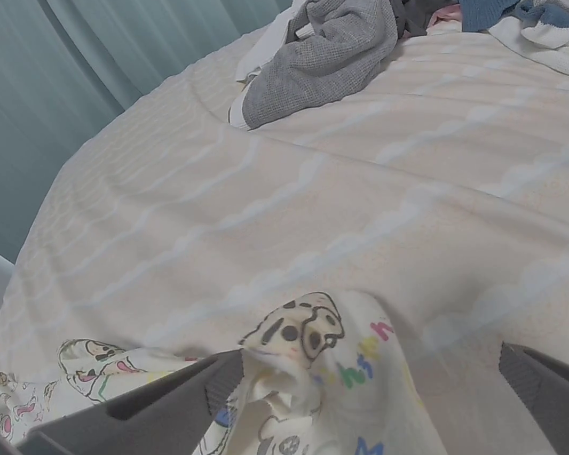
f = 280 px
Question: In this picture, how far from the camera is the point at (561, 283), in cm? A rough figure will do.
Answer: About 9cm

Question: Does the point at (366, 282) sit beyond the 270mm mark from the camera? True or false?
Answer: False

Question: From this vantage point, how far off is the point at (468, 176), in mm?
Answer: About 152mm

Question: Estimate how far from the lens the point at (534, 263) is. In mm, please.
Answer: About 103mm

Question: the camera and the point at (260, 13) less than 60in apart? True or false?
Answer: True

